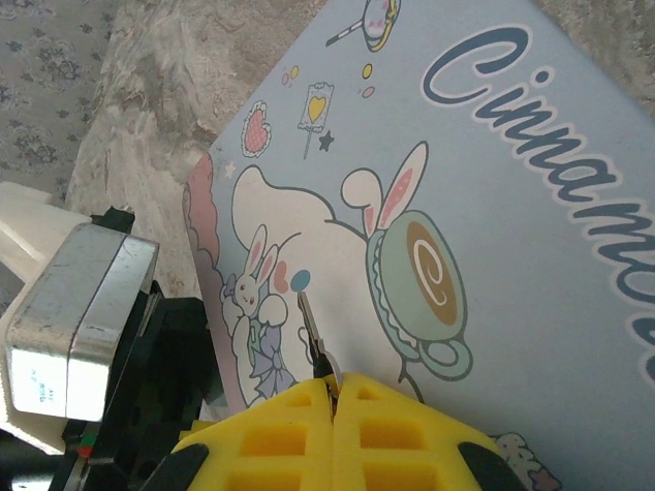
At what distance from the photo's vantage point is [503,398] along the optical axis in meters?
0.071

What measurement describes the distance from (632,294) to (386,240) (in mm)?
47

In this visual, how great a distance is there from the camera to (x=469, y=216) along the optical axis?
81 millimetres

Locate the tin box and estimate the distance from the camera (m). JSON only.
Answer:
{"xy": [492, 205], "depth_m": 0.078}

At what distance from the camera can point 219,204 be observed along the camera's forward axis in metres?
0.156

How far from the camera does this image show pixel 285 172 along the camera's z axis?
0.131 meters

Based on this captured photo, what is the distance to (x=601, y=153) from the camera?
0.070 meters

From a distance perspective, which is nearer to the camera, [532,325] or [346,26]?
[532,325]

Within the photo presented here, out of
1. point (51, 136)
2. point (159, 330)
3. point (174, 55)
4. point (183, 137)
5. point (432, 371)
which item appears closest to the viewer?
point (432, 371)

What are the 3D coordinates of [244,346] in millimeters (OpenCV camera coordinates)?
(-27, 33, 129)

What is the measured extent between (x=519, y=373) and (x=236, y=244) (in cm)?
10.1

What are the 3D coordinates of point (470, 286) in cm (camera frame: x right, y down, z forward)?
(2.8, 0.8, 7.8)

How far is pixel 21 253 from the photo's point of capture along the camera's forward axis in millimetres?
108

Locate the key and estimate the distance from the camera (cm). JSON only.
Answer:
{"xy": [309, 327], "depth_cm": 10.1}

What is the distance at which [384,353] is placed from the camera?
0.090m

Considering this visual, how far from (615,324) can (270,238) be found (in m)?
0.094

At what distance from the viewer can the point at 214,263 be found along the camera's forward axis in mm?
152

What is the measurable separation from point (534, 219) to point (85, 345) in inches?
3.95

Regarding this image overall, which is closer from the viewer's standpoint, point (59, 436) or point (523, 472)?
point (523, 472)
